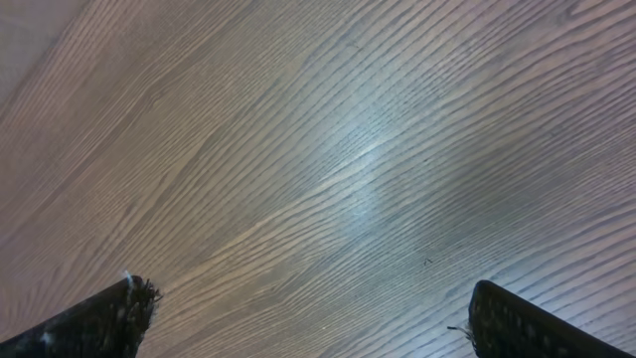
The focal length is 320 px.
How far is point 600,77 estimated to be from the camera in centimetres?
26.9

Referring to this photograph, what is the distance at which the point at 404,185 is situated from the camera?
325 mm

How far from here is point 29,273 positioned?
20.05 inches

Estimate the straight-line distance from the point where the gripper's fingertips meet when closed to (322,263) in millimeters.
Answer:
271

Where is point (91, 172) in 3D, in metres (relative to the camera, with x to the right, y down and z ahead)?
(-0.314, -0.007, 0.450)

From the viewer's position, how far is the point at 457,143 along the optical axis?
307 mm

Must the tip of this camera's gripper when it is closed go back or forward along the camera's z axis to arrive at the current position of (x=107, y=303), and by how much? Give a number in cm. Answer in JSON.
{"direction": "back", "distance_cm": 1.9}

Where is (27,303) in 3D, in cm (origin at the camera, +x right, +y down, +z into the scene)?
(-46.5, 20.4, 51.6)

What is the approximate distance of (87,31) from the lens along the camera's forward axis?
0.430 metres

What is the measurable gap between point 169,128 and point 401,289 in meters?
0.334

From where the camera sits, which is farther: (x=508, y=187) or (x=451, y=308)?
(x=451, y=308)

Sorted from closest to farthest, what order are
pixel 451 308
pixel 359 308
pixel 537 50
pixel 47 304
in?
pixel 537 50, pixel 451 308, pixel 359 308, pixel 47 304

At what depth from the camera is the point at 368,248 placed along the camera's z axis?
1.123 ft

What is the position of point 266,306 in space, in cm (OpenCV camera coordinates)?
(-5.8, 15.5, 38.6)

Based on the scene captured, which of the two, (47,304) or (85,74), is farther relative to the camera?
(47,304)

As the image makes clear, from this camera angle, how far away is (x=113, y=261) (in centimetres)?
45.3

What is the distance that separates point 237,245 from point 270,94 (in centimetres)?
18.2

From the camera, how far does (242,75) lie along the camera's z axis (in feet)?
1.206

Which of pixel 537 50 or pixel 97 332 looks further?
pixel 537 50

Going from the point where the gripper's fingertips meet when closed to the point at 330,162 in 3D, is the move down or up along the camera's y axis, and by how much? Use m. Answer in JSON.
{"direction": "up", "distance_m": 0.051}

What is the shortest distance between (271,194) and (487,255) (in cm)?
23.1

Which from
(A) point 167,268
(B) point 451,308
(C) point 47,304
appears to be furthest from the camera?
(C) point 47,304

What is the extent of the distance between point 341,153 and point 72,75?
39.8cm

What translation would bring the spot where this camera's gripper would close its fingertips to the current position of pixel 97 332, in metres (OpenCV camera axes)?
(-0.047, -0.001, -0.025)

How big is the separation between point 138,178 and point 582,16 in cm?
50.4

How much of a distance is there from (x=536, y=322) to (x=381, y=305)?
29.5cm

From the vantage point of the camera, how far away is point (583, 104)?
274 mm
